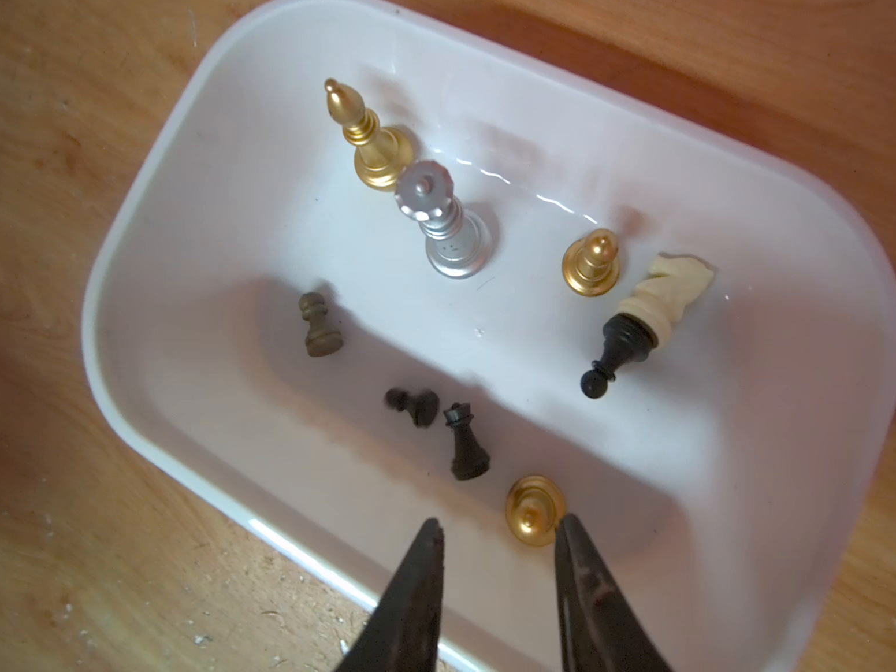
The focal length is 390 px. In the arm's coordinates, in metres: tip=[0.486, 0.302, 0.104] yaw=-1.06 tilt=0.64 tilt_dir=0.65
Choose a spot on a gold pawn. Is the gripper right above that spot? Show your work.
Gold pawn: pixel (532, 511)
Where the gripper would land: (523, 469)
Error right in the image ~ 0.004 m
Error up in the image ~ -0.013 m
Image right, in the arm's axes = (cos(yaw), sin(yaw)) = (cos(-1.06), sin(-1.06)) = (0.489, -0.872)
Image up, in the arm's axes = (-sin(yaw), cos(yaw)) = (0.872, 0.489)
Move = error right * image right + error up * image up = 0.004 * (0.489, -0.872) + (-0.013) * (0.872, 0.489) = (-0.009, -0.010) m
New position = tip + move = (0.486, 0.302) + (-0.009, -0.010) = (0.477, 0.292) m
Distance to move = sqrt((-0.009)**2 + (-0.010)**2) = 0.013 m
Lined up (within 0.02 m)? 0.013 < 0.02, so yes
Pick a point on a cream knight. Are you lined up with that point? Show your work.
Cream knight: pixel (662, 303)
Where the gripper would land: (523, 469)
Error right in the image ~ 0.059 m
Error up in the image ~ 0.066 m
Image right, in the arm's axes = (cos(yaw), sin(yaw)) = (cos(-1.06), sin(-1.06)) = (0.489, -0.872)
Image up, in the arm's axes = (-sin(yaw), cos(yaw)) = (0.872, 0.489)
Move = error right * image right + error up * image up = 0.059 * (0.489, -0.872) + 0.066 * (0.872, 0.489) = (0.086, -0.019) m
New position = tip + move = (0.486, 0.302) + (0.086, -0.019) = (0.572, 0.283) m
Distance to move = sqrt(0.086**2 + (-0.019)**2) = 0.088 m
Lined up (within 0.02 m)? 0.088 >= 0.02, so no
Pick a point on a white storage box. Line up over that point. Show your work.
White storage box: pixel (157, 231)
Where the gripper would land: (523, 469)
Error right in the image ~ -0.136 m
Error up in the image ~ 0.087 m
Image right, in the arm's axes = (cos(yaw), sin(yaw)) = (cos(-1.06), sin(-1.06)) = (0.489, -0.872)
Image up, in the arm's axes = (-sin(yaw), cos(yaw)) = (0.872, 0.489)
Move = error right * image right + error up * image up = -0.136 * (0.489, -0.872) + 0.087 * (0.872, 0.489) = (0.009, 0.161) m
New position = tip + move = (0.486, 0.302) + (0.009, 0.161) = (0.495, 0.463) m
Distance to move = sqrt(0.009**2 + 0.161**2) = 0.161 m
Lined up before moving (within 0.02 m)? 0.161 >= 0.02, so no
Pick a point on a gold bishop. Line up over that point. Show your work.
Gold bishop: pixel (368, 141)
Where the gripper would land: (523, 469)
Error right in the image ~ -0.065 m
Error up in the image ~ 0.132 m
Image right, in the arm's axes = (cos(yaw), sin(yaw)) = (cos(-1.06), sin(-1.06)) = (0.489, -0.872)
Image up, in the arm's axes = (-sin(yaw), cos(yaw)) = (0.872, 0.489)
Move = error right * image right + error up * image up = -0.065 * (0.489, -0.872) + 0.132 * (0.872, 0.489) = (0.083, 0.121) m
New position = tip + move = (0.486, 0.302) + (0.083, 0.121) = (0.569, 0.423) m
Distance to move = sqrt(0.083**2 + 0.121**2) = 0.147 m
Lined up before moving (within 0.02 m)? 0.147 >= 0.02, so no
